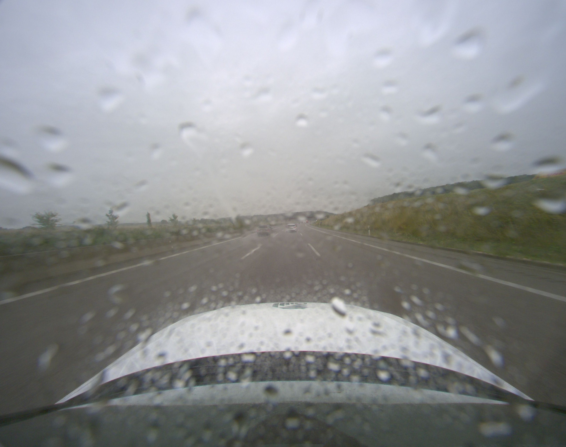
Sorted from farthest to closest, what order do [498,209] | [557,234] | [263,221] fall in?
[263,221] > [498,209] > [557,234]

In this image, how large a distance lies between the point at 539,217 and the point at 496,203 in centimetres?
482

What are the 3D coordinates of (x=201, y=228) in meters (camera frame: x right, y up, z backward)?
(-7.44, -0.56, -18.50)

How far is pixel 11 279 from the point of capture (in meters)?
5.33

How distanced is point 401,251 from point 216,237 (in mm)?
15515

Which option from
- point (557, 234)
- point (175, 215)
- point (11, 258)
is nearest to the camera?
point (11, 258)

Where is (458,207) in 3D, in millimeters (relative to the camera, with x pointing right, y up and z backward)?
(14505, 1200, -17931)

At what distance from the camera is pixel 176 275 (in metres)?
6.26

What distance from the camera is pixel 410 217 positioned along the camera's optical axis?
23663mm

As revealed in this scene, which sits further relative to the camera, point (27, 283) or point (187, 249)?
point (187, 249)

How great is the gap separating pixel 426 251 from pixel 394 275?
602cm

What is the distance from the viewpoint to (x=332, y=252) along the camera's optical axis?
10.9m

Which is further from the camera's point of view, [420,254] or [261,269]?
[420,254]

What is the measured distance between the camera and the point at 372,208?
4280 cm

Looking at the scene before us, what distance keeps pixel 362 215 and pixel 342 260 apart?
35966 mm

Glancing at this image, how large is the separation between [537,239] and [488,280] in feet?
27.0

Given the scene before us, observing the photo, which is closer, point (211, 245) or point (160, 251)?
point (160, 251)

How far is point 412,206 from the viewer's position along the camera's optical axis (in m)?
26.7

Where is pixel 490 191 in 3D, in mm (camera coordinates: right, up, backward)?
(16937, 2555, -17614)

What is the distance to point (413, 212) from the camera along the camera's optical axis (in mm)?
24958

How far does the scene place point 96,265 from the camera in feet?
25.1

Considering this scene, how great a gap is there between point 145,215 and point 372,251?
2083 inches

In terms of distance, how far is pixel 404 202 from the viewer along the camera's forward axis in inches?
1138
